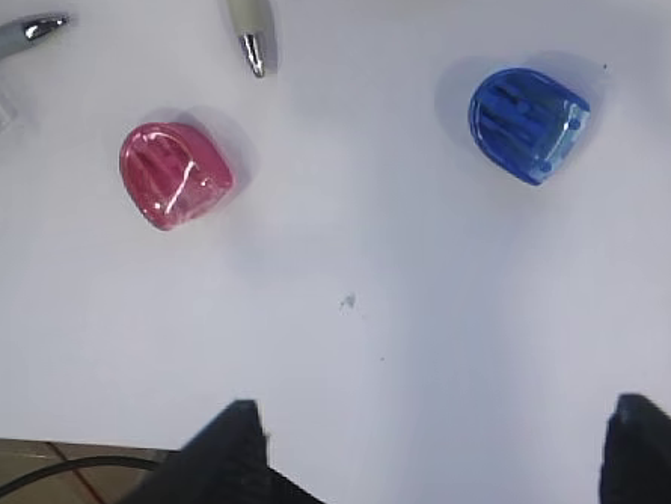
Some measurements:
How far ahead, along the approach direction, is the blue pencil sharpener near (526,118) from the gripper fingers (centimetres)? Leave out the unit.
16.4

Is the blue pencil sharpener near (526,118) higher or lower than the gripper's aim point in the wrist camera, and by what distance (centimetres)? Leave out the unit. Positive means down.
-1.0

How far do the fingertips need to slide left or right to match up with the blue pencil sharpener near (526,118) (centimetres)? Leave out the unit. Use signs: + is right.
3.8

